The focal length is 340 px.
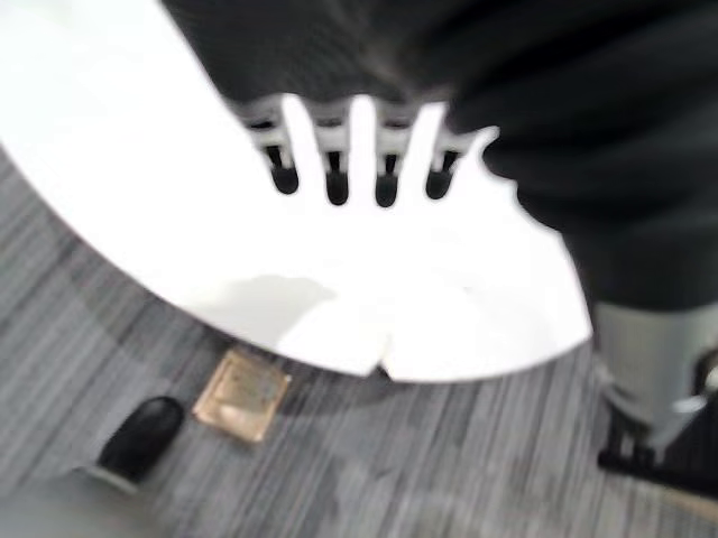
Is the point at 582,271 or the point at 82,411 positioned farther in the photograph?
the point at 82,411

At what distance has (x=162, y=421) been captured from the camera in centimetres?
52.3

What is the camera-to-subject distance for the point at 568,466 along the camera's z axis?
819 mm

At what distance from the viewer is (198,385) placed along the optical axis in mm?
578

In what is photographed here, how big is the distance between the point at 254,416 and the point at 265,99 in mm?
612

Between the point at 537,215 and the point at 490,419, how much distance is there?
2.570 ft

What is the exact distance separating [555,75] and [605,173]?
0.019 metres

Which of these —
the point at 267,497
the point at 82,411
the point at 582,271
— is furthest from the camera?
the point at 267,497

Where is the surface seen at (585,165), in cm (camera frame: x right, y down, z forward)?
(3.9, -2.1, 6.2)

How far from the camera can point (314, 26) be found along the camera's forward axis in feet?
0.204

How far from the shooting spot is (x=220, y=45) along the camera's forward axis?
0.069 meters

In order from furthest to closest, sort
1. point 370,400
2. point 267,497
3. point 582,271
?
point 370,400, point 267,497, point 582,271

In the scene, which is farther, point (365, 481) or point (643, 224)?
point (365, 481)

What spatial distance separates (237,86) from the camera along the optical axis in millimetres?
80

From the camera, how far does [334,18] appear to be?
0.209ft

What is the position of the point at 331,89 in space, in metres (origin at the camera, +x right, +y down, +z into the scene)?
(-0.009, -0.044, 0.079)

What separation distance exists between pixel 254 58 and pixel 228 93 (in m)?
0.016

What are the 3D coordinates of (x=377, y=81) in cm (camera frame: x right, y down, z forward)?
(0.2, -4.4, 7.6)

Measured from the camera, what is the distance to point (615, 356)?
11.3cm

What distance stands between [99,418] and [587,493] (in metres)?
1.041

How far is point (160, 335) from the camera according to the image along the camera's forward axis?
0.575 meters

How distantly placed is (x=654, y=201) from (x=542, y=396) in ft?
2.976

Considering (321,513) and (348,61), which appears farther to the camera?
(321,513)
